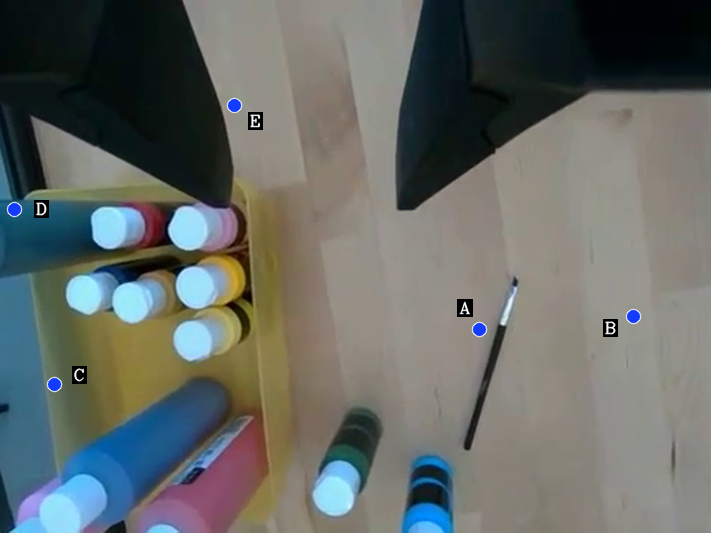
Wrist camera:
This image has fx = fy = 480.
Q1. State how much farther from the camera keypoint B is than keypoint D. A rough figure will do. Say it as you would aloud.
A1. Five centimetres.

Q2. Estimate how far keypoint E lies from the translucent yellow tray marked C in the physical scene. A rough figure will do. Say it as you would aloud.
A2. Twenty-seven centimetres.

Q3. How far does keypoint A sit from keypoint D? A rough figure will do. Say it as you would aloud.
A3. Thirty-two centimetres.

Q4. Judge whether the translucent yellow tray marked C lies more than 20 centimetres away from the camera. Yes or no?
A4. Yes.

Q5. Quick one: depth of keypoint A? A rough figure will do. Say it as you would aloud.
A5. Thirty-seven centimetres.

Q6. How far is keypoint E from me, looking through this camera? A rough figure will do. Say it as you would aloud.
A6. Thirty-eight centimetres.

